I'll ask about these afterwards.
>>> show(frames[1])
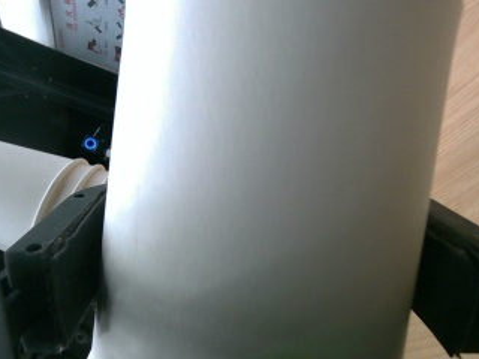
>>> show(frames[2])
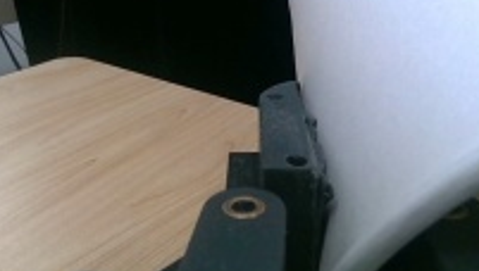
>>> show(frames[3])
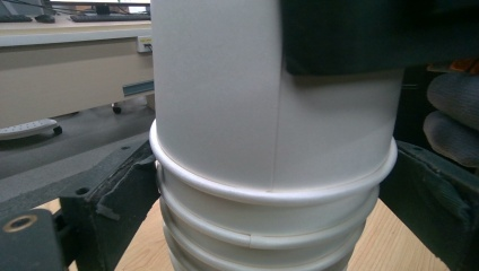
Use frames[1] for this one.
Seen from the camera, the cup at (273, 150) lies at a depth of 5.4 cm.
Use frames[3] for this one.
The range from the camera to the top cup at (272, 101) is 5.2 cm.
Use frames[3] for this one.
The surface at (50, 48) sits 110.2 cm from the camera.
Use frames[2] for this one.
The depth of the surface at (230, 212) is 7.3 cm.
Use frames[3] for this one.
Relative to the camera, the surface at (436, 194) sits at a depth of 6.9 cm.
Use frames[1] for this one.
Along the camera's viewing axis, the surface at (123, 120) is 6.3 cm out.
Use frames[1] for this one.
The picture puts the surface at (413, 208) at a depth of 6.5 cm.
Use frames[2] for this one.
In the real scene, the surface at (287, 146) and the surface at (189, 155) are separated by 28.0 cm, point to point.
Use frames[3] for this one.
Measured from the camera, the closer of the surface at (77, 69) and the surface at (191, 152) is the surface at (191, 152).
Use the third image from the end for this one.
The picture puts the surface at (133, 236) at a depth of 6.2 cm.
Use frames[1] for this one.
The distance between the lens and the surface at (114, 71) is 166.0 cm.
